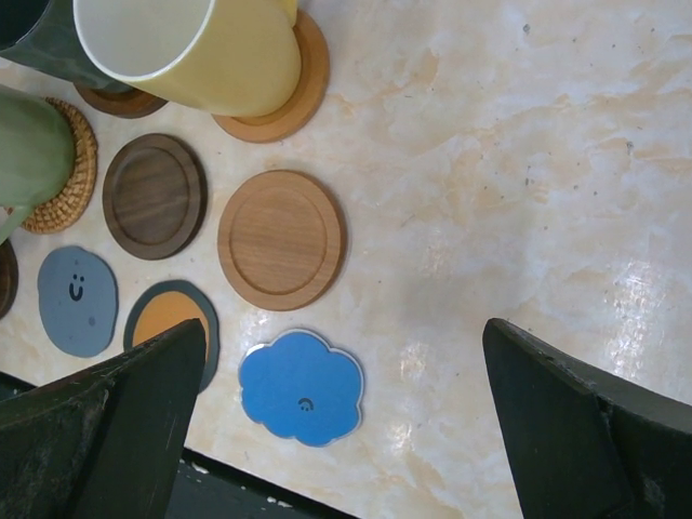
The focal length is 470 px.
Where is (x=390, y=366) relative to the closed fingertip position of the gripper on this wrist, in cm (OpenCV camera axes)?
(2.8, 4.3, 13.3)

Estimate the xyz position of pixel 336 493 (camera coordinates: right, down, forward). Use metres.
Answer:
(-0.006, 0.149, 0.296)

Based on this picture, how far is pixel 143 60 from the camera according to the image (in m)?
0.236

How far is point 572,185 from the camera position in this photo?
0.246 meters

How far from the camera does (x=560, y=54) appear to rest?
0.247 metres

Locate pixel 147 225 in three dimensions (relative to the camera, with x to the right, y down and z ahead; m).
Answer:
(-0.142, -0.024, 0.337)

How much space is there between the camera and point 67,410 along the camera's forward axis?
0.078 m

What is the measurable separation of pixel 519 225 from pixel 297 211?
13.3 centimetres

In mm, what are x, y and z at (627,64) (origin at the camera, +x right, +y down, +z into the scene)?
(145, -101, 236)

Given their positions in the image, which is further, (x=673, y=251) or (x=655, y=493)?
(x=673, y=251)

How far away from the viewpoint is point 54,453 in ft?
0.240

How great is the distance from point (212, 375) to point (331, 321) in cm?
9.9

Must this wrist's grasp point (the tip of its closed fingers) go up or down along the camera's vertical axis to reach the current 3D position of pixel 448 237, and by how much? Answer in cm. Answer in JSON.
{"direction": "up", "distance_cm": 3.4}

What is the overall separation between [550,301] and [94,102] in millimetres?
341

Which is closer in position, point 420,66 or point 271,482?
point 420,66

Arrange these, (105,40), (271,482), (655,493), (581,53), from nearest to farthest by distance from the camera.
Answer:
(655,493) → (105,40) → (581,53) → (271,482)

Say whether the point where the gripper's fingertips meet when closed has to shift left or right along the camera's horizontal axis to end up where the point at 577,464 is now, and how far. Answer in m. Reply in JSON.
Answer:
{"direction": "right", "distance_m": 0.045}

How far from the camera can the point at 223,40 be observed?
0.209 m

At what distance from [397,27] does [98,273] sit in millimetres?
277

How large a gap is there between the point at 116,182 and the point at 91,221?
41 millimetres

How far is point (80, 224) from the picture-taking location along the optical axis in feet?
1.202

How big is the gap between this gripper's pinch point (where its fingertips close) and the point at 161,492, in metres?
0.067

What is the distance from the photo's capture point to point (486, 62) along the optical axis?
260 millimetres

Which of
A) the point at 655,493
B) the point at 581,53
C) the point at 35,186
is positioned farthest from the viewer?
the point at 35,186

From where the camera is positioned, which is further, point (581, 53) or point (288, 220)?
point (288, 220)

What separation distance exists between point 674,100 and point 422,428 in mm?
222

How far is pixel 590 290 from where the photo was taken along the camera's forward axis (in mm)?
244
